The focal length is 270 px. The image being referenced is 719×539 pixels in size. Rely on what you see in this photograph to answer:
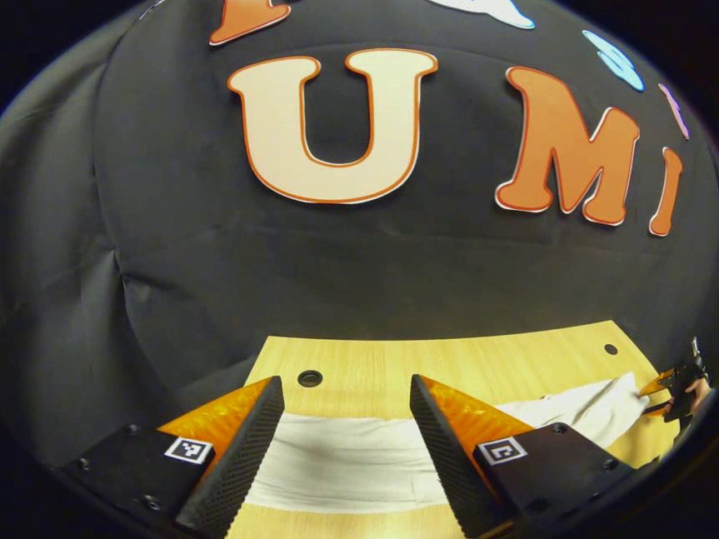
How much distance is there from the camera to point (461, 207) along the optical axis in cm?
43.0

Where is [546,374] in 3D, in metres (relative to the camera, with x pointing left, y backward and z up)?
(-0.496, -0.518, -0.304)

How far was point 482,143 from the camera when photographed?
35.5 centimetres

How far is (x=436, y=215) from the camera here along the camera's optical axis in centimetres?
44.5

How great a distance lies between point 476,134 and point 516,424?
43.4cm

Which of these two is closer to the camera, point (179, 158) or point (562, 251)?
point (179, 158)

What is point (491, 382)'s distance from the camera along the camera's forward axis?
1.740ft

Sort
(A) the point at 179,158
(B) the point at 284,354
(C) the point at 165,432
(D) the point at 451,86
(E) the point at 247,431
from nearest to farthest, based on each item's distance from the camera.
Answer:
(C) the point at 165,432 → (E) the point at 247,431 → (D) the point at 451,86 → (A) the point at 179,158 → (B) the point at 284,354

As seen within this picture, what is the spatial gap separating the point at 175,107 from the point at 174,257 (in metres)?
0.360

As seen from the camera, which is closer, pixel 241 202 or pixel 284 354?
pixel 241 202

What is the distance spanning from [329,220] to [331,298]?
0.700ft

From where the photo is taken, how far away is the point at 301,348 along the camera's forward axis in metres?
0.678

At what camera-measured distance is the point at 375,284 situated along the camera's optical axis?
0.559 m

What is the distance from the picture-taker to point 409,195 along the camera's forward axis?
0.427 metres

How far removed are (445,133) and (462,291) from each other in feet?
1.209

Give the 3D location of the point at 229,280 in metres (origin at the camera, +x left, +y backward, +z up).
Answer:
(0.296, -0.557, -0.027)

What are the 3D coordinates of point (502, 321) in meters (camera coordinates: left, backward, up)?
(-0.382, -0.623, -0.152)

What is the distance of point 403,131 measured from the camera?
358mm

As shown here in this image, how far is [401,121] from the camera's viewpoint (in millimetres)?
349

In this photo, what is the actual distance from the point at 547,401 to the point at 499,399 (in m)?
0.136

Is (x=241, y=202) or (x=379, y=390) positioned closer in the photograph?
(x=241, y=202)

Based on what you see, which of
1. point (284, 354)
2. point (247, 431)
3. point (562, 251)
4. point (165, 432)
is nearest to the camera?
point (165, 432)

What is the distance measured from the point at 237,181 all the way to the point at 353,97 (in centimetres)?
26.7
